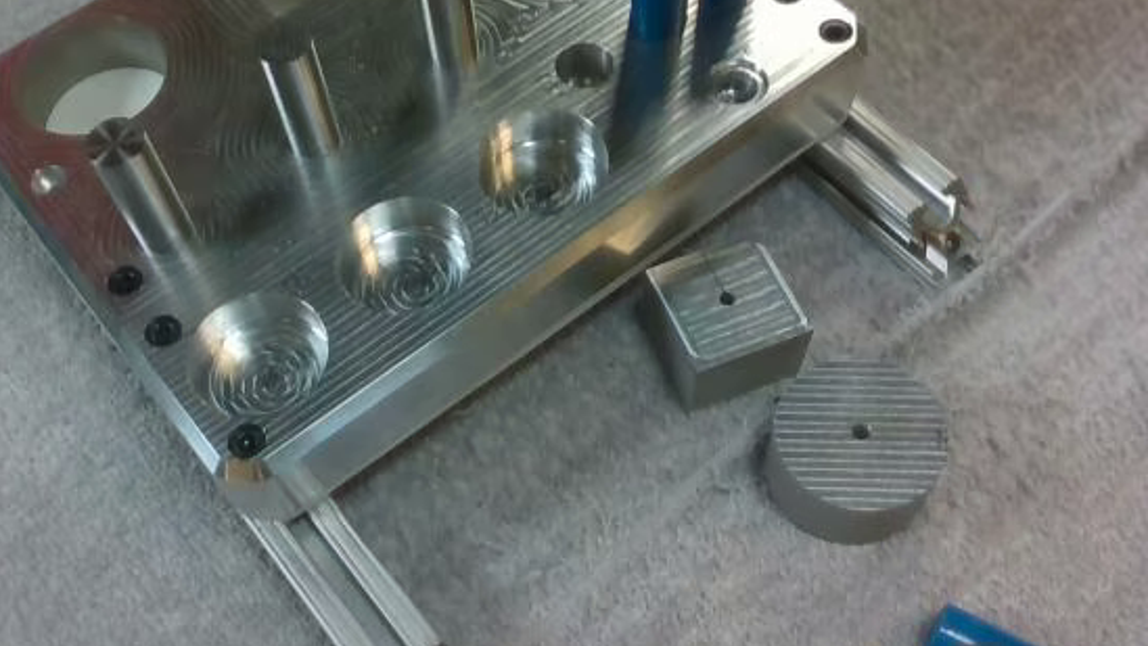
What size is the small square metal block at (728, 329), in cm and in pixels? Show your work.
Real size ≈ 4.6 cm
Edge pixels: (701, 253), (750, 389)
Size in the image = √((750 − 701)² + (389 − 253)²) = 145 px
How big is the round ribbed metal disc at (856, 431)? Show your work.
Real size ≈ 5.3 cm
Edge pixels: (856, 362), (856, 542)
Size in the image = 542 − 362 = 180 px
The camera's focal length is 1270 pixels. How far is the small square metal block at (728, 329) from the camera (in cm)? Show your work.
Depth = focal length × real size / size in the image = 1270 × 4.6 / 145 = 40.3 cm
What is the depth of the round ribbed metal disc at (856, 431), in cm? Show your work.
Depth = focal length × real size / size in the image = 1270 × 5.3 / 180 = 37.4 cm
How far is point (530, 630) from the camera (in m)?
0.38
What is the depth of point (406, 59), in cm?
41.1
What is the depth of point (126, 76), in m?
0.44
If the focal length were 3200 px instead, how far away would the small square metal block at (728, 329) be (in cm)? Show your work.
Depth = focal length × real size / size in the image = 3200 × 4.6 / 145 = 101.5 cm
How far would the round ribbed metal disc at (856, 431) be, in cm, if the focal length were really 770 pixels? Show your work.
Depth = focal length × real size / size in the image = 770 × 5.3 / 180 = 22.7 cm
